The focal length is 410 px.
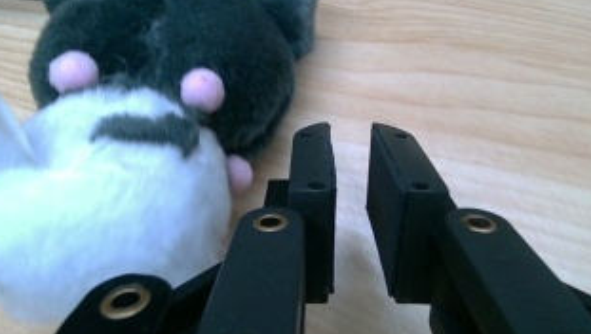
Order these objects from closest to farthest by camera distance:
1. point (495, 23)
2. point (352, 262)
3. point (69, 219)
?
1. point (69, 219)
2. point (352, 262)
3. point (495, 23)

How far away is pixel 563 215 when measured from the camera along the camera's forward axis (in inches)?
4.84

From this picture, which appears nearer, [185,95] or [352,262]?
[185,95]

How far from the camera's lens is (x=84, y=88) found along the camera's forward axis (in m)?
0.09

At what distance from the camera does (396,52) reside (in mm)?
159

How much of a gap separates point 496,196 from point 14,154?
0.12 m

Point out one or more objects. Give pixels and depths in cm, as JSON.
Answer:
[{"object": "tabletop", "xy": [531, 40], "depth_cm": 16.0}, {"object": "plush toy", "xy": [130, 133], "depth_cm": 8.5}]

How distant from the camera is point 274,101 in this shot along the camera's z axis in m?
0.12

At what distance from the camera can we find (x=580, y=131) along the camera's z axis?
0.14 meters

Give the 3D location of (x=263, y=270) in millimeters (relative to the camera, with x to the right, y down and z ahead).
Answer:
(-4, 15, 59)

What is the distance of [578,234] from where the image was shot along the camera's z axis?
12.0cm

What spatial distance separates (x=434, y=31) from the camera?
16.4 centimetres

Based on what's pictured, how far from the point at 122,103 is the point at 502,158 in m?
0.12

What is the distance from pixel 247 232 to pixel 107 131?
0.04 meters

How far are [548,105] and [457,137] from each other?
39 mm

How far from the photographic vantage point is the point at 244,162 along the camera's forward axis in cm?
11.6

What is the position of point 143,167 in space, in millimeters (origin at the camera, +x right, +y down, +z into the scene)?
(-29, 0, 82)

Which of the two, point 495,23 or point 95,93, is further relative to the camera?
point 495,23
